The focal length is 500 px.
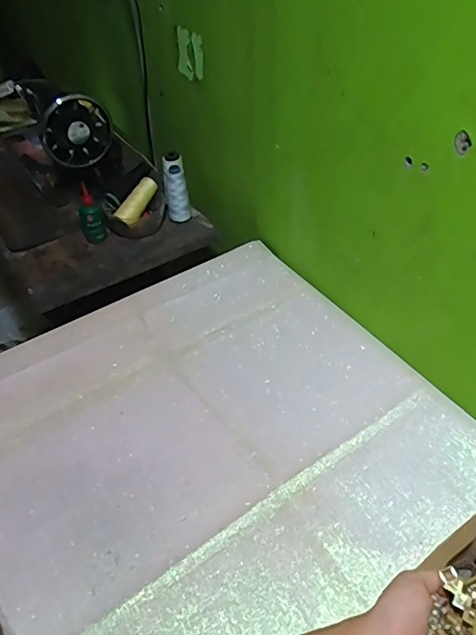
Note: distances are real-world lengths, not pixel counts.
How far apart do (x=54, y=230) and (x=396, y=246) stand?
679 mm

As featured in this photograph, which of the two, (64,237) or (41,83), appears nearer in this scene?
(64,237)

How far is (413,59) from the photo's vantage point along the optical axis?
0.535 m

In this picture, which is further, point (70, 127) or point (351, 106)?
point (70, 127)

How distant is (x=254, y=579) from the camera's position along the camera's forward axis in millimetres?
542

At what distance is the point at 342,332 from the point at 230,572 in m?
0.402

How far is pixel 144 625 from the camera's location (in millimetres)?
512

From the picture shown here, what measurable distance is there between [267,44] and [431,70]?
32.0 centimetres

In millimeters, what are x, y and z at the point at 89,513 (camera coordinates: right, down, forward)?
(-179, 236, 598)

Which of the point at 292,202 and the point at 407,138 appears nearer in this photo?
the point at 407,138

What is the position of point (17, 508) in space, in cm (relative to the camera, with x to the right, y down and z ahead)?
(-26.6, 23.0, 59.8)

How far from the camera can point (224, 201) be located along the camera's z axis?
1.023 metres

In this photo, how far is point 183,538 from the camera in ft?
1.888

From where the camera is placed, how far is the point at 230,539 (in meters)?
0.572

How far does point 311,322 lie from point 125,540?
16.79 inches

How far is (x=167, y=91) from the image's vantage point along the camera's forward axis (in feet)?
3.724

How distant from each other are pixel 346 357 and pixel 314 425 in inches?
5.42

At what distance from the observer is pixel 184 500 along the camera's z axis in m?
0.603

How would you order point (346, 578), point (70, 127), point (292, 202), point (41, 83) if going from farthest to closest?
1. point (41, 83)
2. point (70, 127)
3. point (292, 202)
4. point (346, 578)

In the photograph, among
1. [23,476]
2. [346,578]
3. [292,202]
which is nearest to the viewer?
[346,578]

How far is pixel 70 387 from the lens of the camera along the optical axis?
74.2 cm

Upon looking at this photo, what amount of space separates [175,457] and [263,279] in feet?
1.201

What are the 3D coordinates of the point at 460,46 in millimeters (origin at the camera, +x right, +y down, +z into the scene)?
(219, -267, 488)
